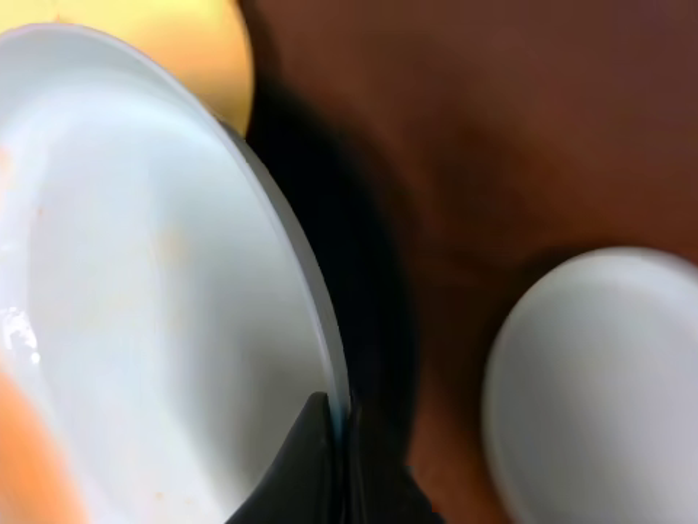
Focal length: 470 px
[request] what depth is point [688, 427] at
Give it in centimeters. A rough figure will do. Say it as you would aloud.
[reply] twenty-nine centimetres
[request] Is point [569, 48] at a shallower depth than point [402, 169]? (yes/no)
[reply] no
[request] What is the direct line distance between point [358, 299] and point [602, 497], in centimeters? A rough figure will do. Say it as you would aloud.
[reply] eighteen centimetres
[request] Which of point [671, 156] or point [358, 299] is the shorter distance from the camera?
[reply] point [358, 299]
